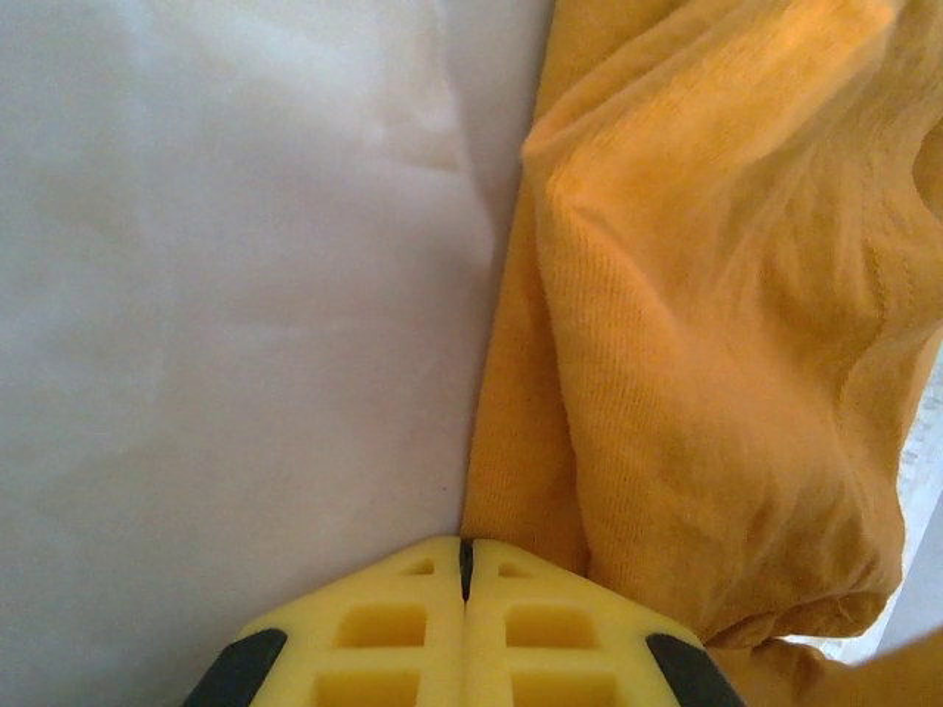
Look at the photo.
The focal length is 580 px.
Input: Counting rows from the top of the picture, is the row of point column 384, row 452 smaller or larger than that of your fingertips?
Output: smaller
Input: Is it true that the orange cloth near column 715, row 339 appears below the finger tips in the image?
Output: no
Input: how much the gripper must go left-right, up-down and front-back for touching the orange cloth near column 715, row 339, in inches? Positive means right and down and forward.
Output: (1.8, -1.1, 1.1)
